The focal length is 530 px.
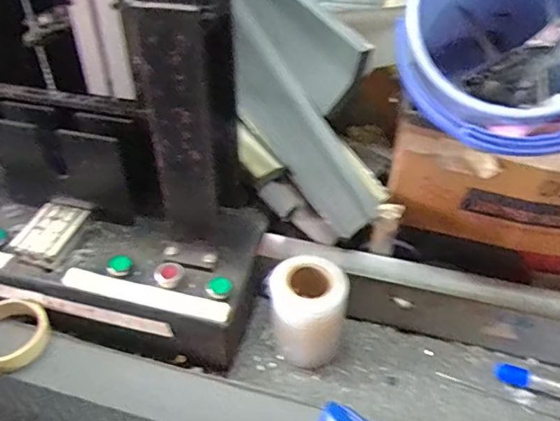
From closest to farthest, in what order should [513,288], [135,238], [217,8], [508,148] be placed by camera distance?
[217,8]
[508,148]
[513,288]
[135,238]

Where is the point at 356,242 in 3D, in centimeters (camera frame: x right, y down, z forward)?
(9.4, 3.9, 65.9)

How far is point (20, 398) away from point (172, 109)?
0.339 meters

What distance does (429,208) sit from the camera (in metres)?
0.670

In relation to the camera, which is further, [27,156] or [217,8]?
[27,156]

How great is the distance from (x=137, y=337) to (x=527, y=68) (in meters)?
0.548

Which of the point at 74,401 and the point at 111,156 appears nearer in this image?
the point at 74,401

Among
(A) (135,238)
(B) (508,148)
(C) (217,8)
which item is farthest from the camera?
(A) (135,238)

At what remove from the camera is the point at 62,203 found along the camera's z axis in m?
0.689

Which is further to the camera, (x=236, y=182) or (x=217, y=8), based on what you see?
(x=236, y=182)

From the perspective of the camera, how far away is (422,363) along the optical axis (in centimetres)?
63.2

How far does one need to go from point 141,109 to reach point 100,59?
6.9 cm

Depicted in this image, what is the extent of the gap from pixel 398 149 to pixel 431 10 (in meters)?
0.166

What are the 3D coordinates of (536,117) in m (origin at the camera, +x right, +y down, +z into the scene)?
(0.245, -0.089, 0.520)

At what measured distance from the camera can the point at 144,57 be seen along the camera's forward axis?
1.668 ft

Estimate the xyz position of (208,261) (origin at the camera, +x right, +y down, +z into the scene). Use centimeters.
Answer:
(-8.6, 6.0, 63.3)

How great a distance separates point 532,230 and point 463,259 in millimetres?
103

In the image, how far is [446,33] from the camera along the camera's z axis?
685mm

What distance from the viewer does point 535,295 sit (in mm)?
602

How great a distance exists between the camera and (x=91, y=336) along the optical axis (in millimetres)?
638

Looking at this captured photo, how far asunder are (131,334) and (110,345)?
1.40 inches

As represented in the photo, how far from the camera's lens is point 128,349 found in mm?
631

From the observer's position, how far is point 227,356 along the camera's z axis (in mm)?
620
